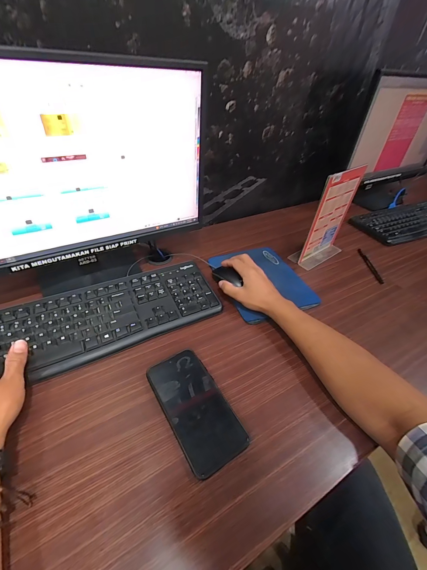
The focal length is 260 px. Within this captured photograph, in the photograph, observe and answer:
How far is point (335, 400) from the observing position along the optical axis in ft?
1.230

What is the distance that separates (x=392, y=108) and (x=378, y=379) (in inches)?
32.82

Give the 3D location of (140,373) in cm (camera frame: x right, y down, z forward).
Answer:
(-11.2, 13.6, 39.8)

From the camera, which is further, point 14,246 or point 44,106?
point 14,246

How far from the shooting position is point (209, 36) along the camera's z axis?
0.501m

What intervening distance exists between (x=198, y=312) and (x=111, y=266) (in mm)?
233

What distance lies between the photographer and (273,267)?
24.68 inches

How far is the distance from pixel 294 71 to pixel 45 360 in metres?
0.813

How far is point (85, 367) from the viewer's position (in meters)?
0.399

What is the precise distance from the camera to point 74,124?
1.216ft

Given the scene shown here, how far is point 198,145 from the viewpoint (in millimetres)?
479

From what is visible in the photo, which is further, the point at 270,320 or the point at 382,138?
the point at 382,138

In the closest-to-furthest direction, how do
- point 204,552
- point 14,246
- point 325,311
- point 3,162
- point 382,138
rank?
point 204,552 → point 3,162 → point 14,246 → point 325,311 → point 382,138

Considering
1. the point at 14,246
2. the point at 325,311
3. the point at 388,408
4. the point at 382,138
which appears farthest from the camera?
the point at 382,138

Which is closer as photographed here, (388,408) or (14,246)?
(388,408)

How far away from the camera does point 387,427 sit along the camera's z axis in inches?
12.56

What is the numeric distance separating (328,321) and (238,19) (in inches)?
24.96

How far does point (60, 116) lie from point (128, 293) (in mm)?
286

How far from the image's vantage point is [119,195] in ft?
1.513

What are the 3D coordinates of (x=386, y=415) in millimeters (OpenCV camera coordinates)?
(213, 160, 318)

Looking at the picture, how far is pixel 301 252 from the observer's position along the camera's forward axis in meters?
0.617

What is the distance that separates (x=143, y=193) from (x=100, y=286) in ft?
0.635

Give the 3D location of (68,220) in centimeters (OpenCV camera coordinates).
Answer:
(-24.7, -11.0, 44.1)
